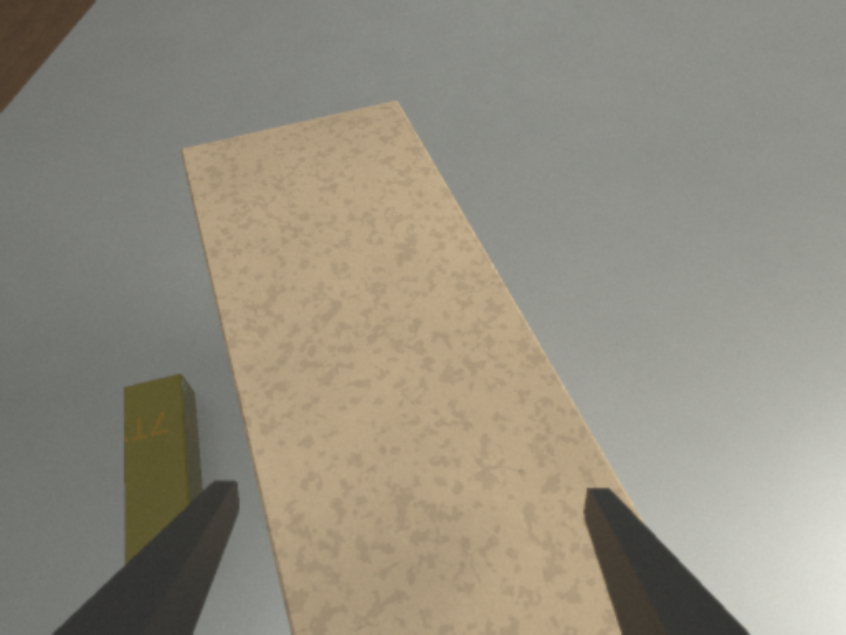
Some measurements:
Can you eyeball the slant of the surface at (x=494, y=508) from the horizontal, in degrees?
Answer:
Around 0°
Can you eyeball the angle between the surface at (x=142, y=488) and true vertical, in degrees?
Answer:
Around 90°
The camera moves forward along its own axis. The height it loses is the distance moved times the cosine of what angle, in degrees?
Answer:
Around 34°
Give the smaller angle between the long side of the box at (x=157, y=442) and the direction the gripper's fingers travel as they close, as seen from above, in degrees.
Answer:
Around 73°
